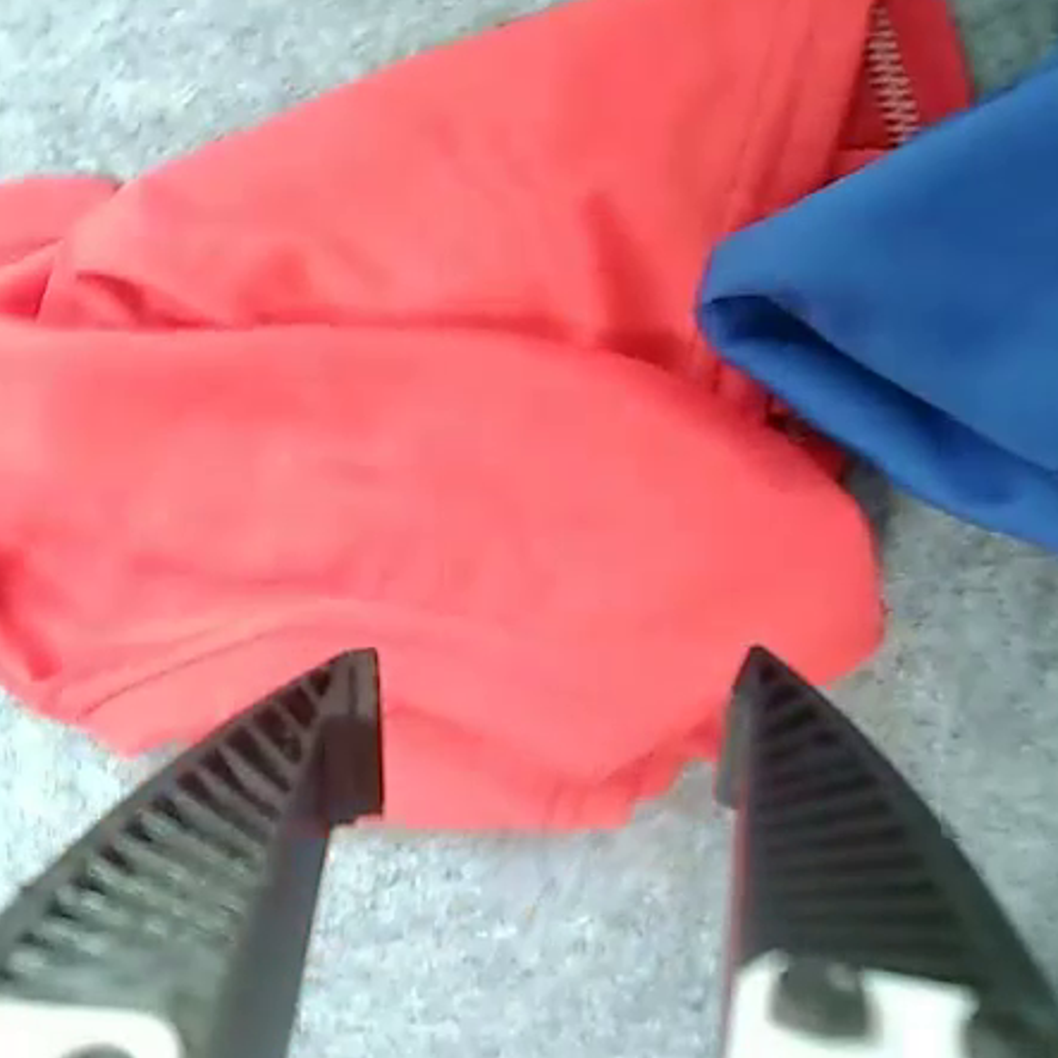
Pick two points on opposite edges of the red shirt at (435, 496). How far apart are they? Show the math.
True size ~ 17.1 cm
Opposite edges: (330, 91), (521, 826)
Size in the image = sqrt((521 - 330)**2 + (826 - 91)**2) = 759 px
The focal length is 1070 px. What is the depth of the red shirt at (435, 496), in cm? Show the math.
Distance from the camera = focal length * true size / size in the image = 1070 * 17.1 / 759 = 24.1 cm
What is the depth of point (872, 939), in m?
0.082
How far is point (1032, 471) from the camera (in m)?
0.200
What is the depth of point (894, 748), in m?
0.240
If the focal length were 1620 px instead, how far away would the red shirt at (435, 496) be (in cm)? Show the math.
Distance from the camera = focal length * true size / size in the image = 1620 * 17.1 / 759 = 36.5 cm
